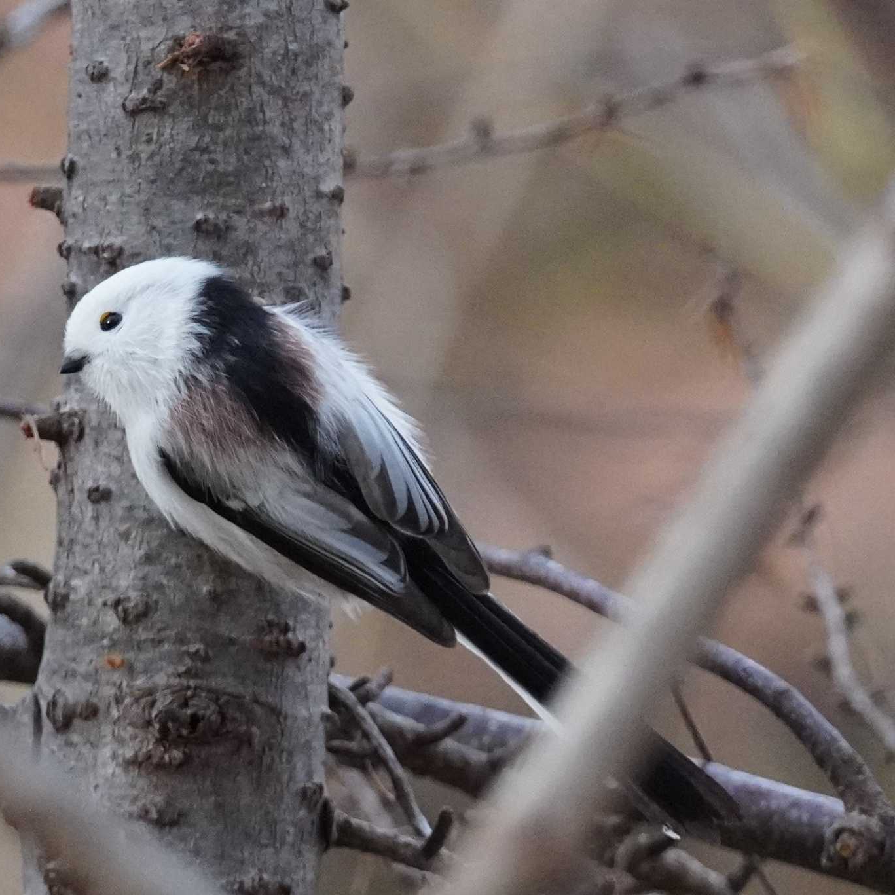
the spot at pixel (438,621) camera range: 33.7cm
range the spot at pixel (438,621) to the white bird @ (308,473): 3.0cm
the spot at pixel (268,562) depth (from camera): 32.8cm
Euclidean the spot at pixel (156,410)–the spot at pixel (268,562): 3.1cm
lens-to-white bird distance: 33.9cm
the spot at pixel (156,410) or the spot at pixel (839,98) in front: the spot at pixel (156,410)
